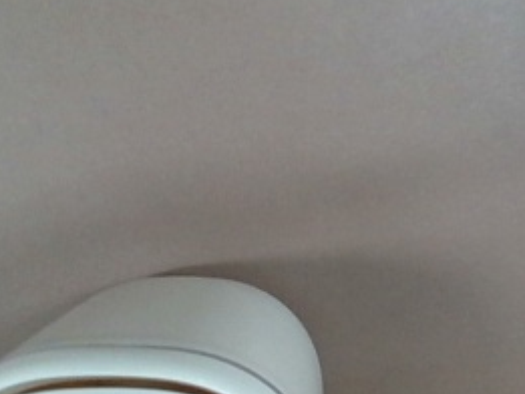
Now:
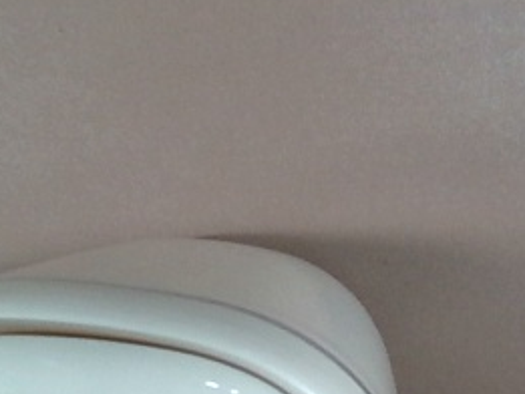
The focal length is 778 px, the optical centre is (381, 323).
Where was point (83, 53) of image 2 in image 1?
[61, 146]
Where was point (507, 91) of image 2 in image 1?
[383, 139]
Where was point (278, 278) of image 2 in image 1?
[226, 307]
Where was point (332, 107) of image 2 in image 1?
[254, 166]
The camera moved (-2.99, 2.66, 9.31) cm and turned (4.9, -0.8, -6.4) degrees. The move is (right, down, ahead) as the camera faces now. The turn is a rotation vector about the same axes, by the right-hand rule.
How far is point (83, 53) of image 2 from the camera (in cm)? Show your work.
Same point in image 1: (61, 146)
Lens distortion: small
Corrected for the turn = (61, 146) rotated by (-4.9, 0.8, 6.4) degrees = (97, 182)
Parallax in y = 182 - 53 = 129 px
Pixels from centre = 182 - 323 = -141 px
Depth = (focal length · move down - pixels from centre · move ahead) / parallax = (778 · 2.66 - (-141) · 9.31) / 129 = (2069.48 - (-1312.71)) / 129 = 3382.19 / 129 = 26.2 cm
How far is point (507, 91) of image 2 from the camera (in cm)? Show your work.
Same point in image 1: (383, 139)
Lens distortion: small
Corrected for the turn = (383, 139) rotated by (-4.9, 0.8, 6.4) degrees = (410, 210)
Parallax in y = 210 - 91 = 119 px
Pixels from centre = 210 - 323 = -113 px
Depth = (focal length · move down - pixels from centre · move ahead) / parallax = (778 · 2.66 - (-113) · 9.31) / 119 = (2069.48 - (-1052.03)) / 119 = 3121.51 / 119 = 26.2 cm
